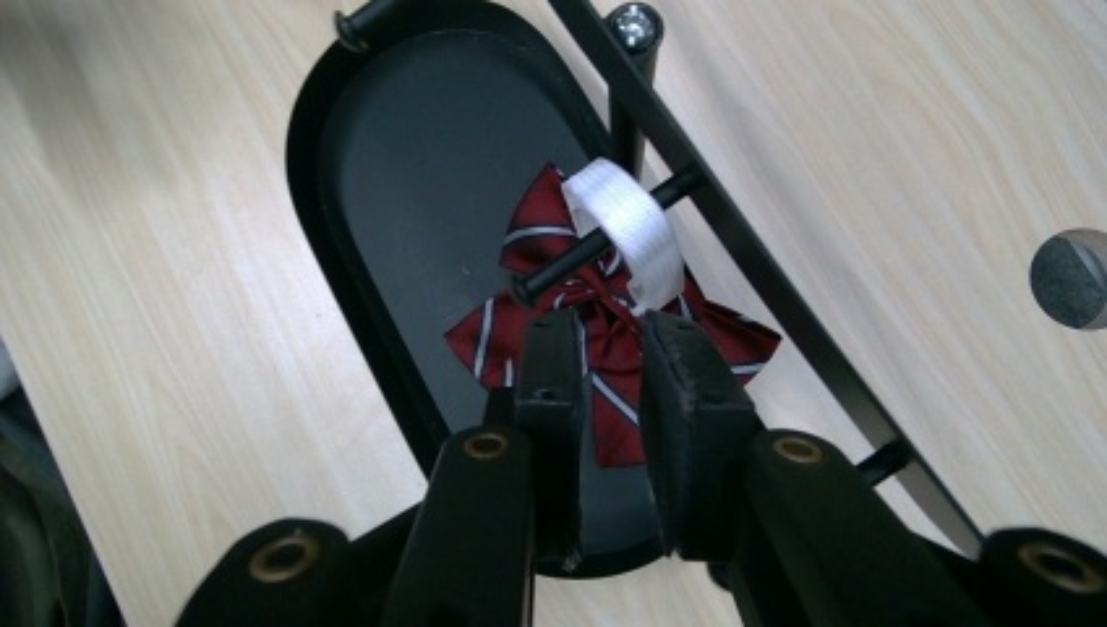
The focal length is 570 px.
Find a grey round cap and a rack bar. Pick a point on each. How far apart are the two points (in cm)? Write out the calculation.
Grey round cap: pixel (1071, 278), depth ≈ 27.2 cm
Rack bar: pixel (768, 275), depth ≈ 10.8 cm
Difference across the image ≈ 21.0 cm
Depth difference = 27.2 - 10.8 = 16.4 cm
Distance = sqrt(difference across the image^2 + depth difference^2) = sqrt(21.0^2 + 16.4^2) = 26.6 cm
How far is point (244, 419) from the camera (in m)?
0.307
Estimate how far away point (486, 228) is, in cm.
29.8
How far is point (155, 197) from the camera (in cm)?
32.2
